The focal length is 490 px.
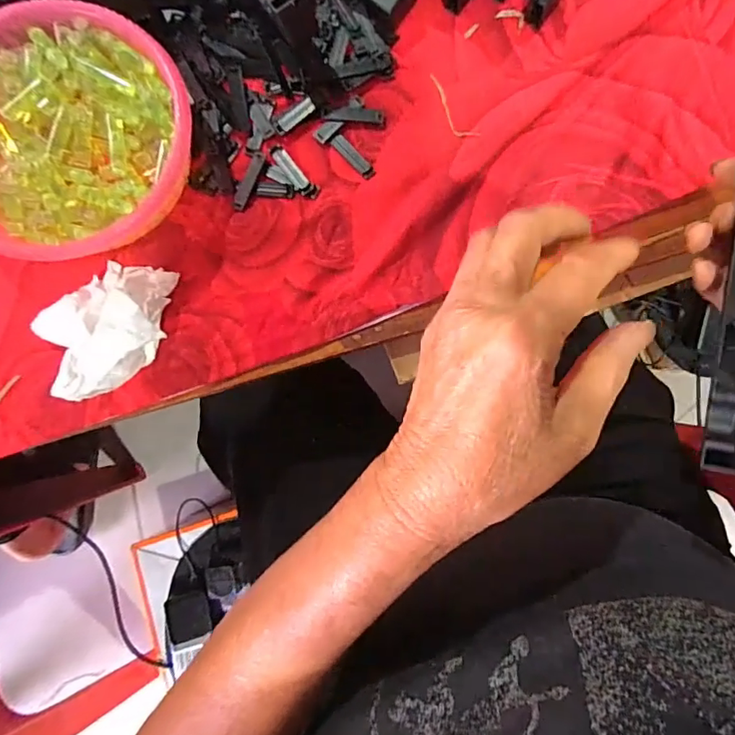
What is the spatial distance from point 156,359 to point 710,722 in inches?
14.25

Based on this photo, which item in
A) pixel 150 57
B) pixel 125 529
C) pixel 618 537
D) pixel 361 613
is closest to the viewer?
pixel 361 613

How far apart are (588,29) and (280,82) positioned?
24.0 cm

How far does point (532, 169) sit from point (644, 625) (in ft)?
0.99

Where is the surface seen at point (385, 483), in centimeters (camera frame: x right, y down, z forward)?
(1.0, 4.8, 20.8)

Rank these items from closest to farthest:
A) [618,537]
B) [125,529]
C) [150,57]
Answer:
[618,537], [150,57], [125,529]

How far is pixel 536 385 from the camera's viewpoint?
0.17 m

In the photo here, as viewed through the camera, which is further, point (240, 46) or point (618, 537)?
point (240, 46)

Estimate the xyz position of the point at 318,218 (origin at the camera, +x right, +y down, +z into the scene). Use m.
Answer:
(-0.032, -0.111, 0.366)

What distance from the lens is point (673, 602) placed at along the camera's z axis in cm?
21.5

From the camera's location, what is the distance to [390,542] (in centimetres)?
19.8

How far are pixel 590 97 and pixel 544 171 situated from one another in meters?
0.07

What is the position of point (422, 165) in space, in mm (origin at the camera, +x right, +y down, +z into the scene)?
(44, -153, 361)

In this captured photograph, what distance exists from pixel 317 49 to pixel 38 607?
92.4 centimetres

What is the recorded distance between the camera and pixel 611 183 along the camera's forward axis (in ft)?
1.13

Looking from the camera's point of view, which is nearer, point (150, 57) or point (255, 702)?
point (255, 702)

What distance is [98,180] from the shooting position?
0.36 meters

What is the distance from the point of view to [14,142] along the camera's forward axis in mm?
366

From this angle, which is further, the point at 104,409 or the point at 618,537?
the point at 104,409

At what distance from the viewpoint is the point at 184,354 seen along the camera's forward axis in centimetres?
36.9

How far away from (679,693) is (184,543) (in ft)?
2.19

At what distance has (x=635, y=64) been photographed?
0.35 metres

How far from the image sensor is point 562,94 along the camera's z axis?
0.35 m
